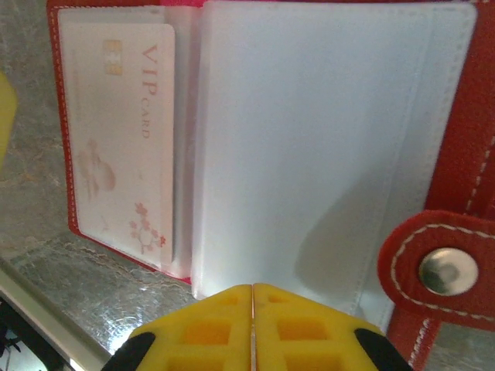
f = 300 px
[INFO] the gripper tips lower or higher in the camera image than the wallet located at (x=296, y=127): lower
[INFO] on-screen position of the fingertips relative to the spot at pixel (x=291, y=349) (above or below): above
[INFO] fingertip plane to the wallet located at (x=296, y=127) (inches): 0.3
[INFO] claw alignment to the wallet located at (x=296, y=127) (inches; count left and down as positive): [-0.5, -2.0]
